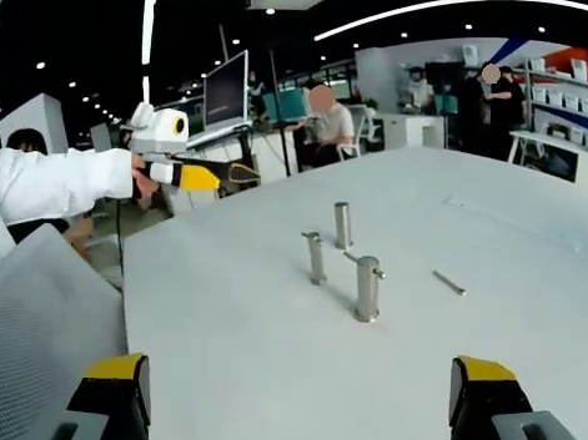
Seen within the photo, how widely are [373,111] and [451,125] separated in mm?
1239

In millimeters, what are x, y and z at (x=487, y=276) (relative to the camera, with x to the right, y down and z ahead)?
(238, 62, 257)

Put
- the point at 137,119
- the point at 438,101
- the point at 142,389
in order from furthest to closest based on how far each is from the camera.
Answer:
the point at 438,101
the point at 137,119
the point at 142,389

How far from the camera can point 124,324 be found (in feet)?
0.95

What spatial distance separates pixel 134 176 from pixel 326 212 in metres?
0.34

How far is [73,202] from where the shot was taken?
0.28 meters

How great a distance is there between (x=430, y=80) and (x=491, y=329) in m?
4.25

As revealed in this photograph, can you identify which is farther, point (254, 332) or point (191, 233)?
point (191, 233)

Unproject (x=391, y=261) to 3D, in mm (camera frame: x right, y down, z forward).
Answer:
(126, 51, 324)

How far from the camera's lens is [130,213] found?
3384 millimetres

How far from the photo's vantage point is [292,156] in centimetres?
233.9

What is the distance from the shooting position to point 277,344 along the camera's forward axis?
0.23 meters

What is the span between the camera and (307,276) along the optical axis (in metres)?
0.32

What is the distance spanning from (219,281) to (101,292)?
0.583 feet

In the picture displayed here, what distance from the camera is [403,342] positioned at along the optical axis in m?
0.20

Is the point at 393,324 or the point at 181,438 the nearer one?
the point at 181,438

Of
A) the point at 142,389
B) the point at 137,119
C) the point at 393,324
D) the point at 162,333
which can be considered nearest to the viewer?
the point at 142,389

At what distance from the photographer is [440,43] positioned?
12.679ft

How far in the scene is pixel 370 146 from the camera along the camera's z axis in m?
3.52

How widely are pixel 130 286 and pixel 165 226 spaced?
23.9 cm

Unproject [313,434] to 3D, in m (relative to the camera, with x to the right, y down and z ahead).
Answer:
(0.015, 0.148, 0.139)

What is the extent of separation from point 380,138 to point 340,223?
3.54 metres

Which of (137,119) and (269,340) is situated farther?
(137,119)
